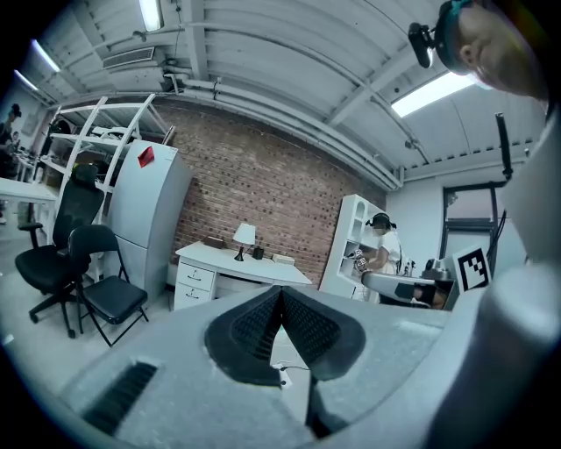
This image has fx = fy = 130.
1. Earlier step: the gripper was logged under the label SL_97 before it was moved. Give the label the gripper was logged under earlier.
SL_97
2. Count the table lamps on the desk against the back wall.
One lamp
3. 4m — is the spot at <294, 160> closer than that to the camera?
yes
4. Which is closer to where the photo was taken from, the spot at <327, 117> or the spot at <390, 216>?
spot at <327, 117>
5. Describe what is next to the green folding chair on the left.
The folding chair on the left is black, not green, and it stands next to a black office chair and a tall pale cabinet or fridge.
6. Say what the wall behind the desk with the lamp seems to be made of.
Brick
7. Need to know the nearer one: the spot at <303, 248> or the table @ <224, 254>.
table @ <224, 254>
